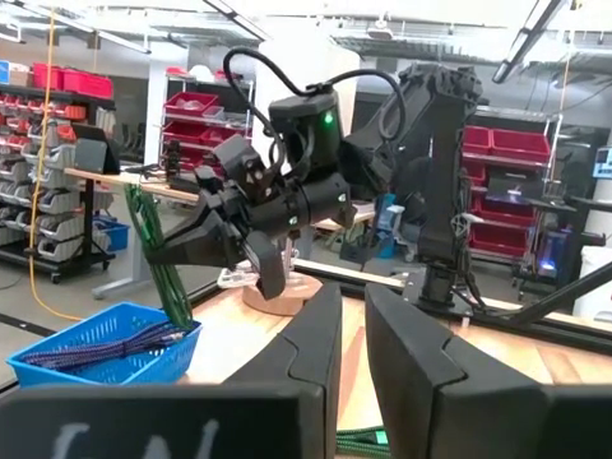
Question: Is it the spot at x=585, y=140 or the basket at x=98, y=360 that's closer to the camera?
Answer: The basket at x=98, y=360 is the nearer one.

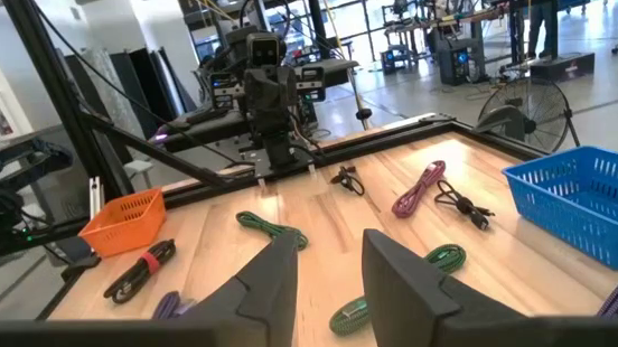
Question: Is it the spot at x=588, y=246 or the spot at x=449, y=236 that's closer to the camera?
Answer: The spot at x=588, y=246 is the nearer one.

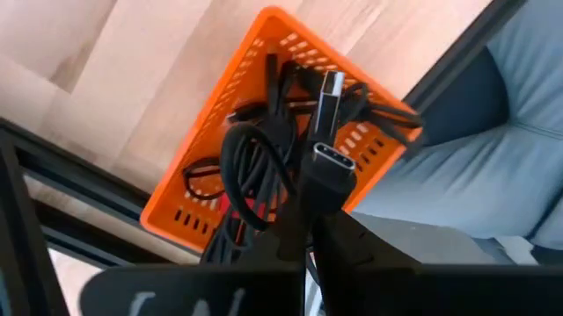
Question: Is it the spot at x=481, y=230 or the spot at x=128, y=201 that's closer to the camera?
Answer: The spot at x=128, y=201 is the nearer one.

